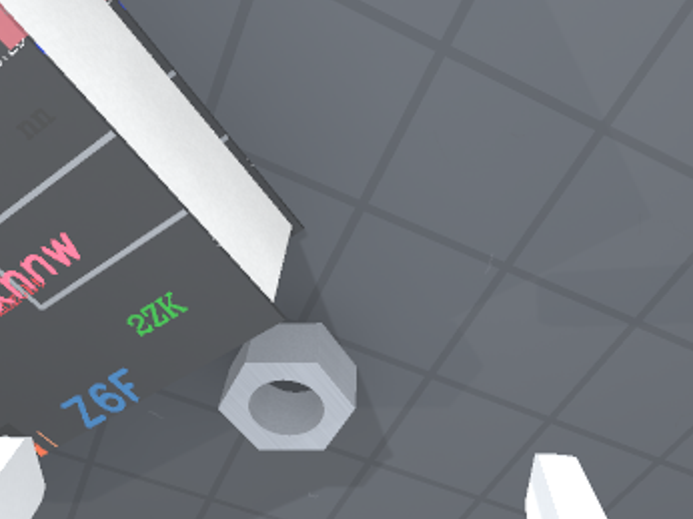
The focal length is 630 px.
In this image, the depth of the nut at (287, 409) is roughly 14.6 centimeters.
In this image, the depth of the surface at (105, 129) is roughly 8.5 centimeters.
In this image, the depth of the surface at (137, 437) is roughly 16.1 centimeters.
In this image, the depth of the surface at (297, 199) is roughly 12.4 centimeters.
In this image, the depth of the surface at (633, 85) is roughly 11.0 centimeters.
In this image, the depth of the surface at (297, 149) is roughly 11.9 centimeters.
